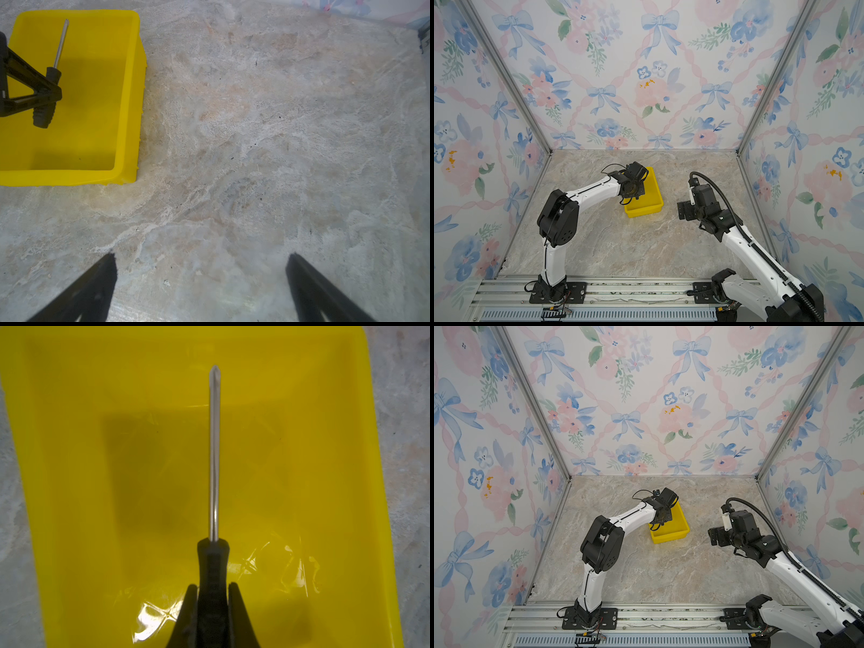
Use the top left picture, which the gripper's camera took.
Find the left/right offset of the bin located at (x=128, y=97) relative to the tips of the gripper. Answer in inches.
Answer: left 3.7 in
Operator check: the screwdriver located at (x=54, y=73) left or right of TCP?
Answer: left
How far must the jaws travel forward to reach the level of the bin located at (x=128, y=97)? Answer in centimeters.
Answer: 17.7 cm
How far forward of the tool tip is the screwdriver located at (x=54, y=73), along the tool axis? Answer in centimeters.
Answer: 20.4 cm
